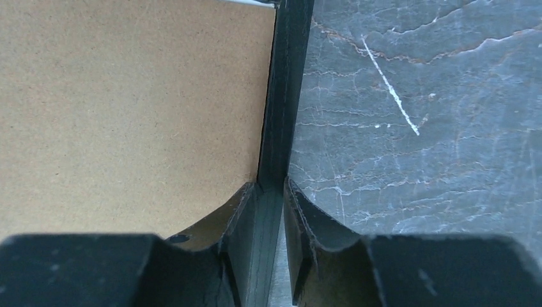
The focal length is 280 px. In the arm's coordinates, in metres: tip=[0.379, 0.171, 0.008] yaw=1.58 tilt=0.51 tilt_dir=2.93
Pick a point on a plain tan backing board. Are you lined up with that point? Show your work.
Plain tan backing board: at (134, 76)
Spot straight below the gripper: (264, 176)
Error right in the picture: about -0.059 m
Error up in the picture: about 0.058 m
Picture right, in the arm's axes = (cos(yaw), sin(yaw)) = (cos(1.58), sin(1.58)) = (-0.009, 1.000)
Picture up, in the arm's axes = (-sin(yaw), cos(yaw)) = (-1.000, -0.009)
Move = error right * picture right + error up * picture up = -0.059 * (-0.009, 1.000) + 0.058 * (-1.000, -0.009) = (-0.057, -0.060) m
Target = tip + move = (0.379, 0.171) + (-0.057, -0.060) = (0.322, 0.111) m
Length of the move = sqrt((-0.057)^2 + (-0.060)^2) = 0.083 m
Lined up (within 0.02 m)? 0.083 >= 0.02, so no
